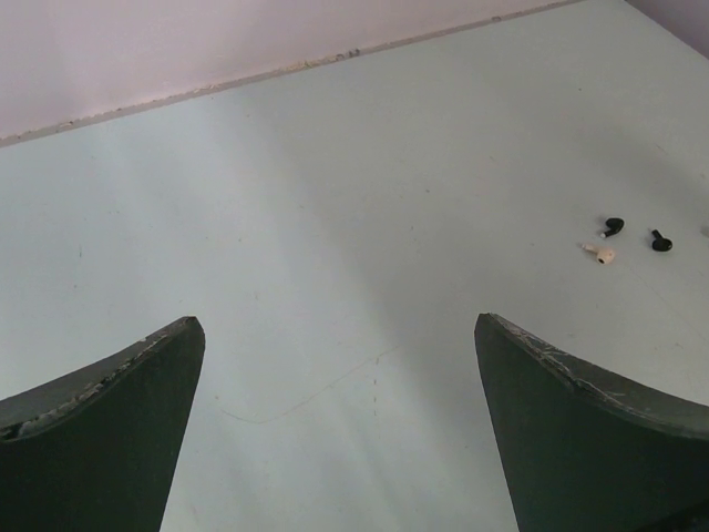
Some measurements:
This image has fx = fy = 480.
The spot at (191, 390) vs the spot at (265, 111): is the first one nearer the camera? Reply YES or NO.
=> YES
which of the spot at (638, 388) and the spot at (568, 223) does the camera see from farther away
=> Between the spot at (638, 388) and the spot at (568, 223), the more distant from the lens is the spot at (568, 223).
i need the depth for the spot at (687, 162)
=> In this image, the depth of the spot at (687, 162) is roughly 62.2 centimeters.
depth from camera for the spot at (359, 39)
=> In camera coordinates, the spot at (359, 39) has a depth of 67.3 centimeters.
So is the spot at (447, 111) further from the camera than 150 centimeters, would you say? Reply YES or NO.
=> NO
